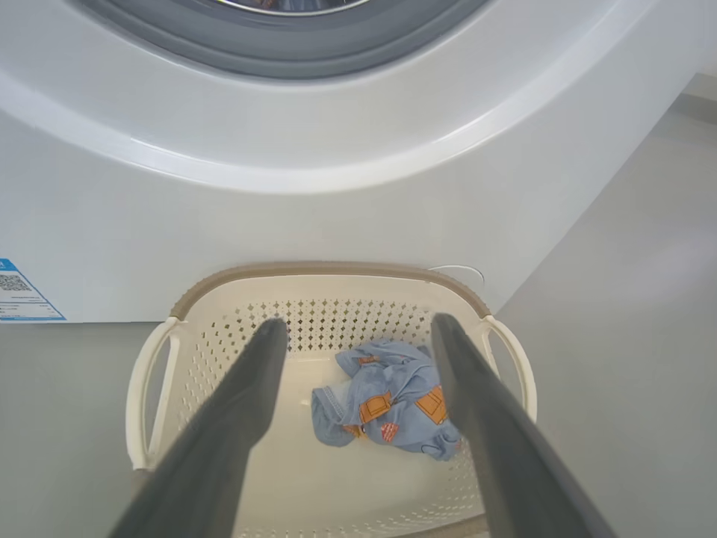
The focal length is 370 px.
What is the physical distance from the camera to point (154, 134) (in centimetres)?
26.0

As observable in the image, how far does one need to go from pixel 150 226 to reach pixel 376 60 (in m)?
0.218

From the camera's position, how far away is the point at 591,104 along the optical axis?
25.8cm

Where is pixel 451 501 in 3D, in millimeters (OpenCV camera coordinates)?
(85, 211, 311)

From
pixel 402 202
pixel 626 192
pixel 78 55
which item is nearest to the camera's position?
pixel 78 55

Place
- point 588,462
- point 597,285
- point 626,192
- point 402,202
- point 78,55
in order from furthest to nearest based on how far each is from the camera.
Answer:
point 626,192, point 597,285, point 588,462, point 402,202, point 78,55

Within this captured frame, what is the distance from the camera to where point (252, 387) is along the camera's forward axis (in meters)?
0.090

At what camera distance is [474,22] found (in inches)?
8.99

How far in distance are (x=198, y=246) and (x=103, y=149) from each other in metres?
0.104

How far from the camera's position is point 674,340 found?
1.816 feet

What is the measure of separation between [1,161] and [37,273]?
13.0 cm

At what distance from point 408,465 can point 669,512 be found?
318mm

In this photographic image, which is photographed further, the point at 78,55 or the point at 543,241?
the point at 543,241

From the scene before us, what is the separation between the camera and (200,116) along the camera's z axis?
0.257 meters

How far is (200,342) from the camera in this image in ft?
1.098

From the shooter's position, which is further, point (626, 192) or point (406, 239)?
point (626, 192)

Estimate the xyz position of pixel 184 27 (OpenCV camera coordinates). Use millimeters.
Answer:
(-102, -142, 219)

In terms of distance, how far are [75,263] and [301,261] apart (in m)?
0.201

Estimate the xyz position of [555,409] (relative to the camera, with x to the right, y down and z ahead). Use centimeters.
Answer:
(25.6, 18.2, 44.8)

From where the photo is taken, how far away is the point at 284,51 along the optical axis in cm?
23.4

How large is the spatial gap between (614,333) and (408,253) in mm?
409

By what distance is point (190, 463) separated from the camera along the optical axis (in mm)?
68
